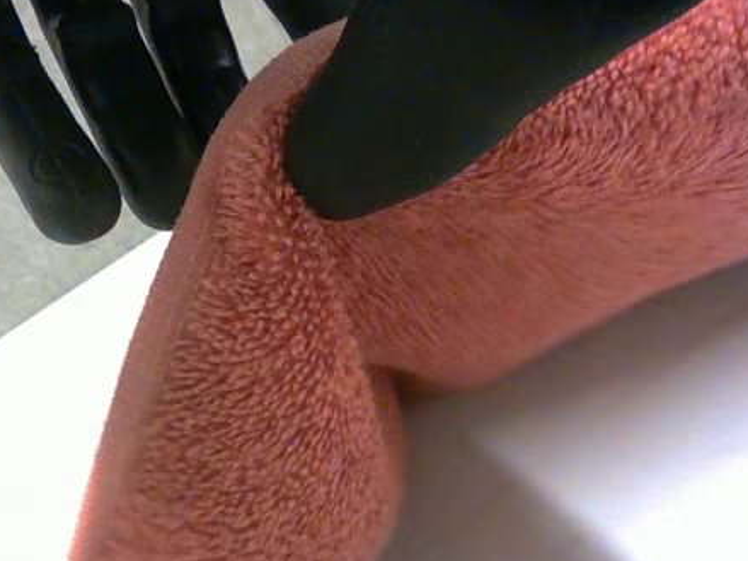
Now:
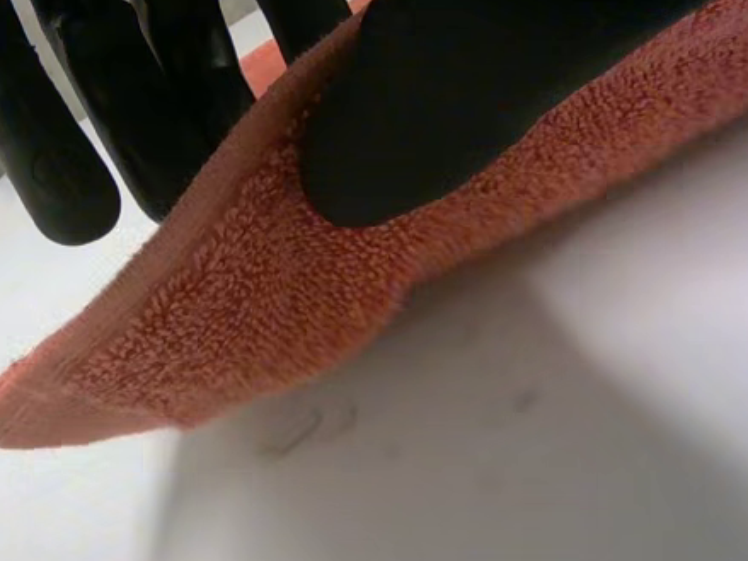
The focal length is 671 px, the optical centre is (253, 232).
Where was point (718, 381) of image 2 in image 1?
out of view
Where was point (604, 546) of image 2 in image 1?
out of view
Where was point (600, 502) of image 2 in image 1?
out of view
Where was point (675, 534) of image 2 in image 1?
out of view
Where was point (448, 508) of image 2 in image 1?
out of view
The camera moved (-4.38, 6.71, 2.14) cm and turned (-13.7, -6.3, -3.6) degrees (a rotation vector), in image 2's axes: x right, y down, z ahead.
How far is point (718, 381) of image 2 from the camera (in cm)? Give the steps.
Same point in image 1: out of view, so can't triangulate
Depth by eye ≈ 12.7 cm
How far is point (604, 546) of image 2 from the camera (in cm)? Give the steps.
Same point in image 1: out of view, so can't triangulate
Depth by eye ≈ 11.6 cm
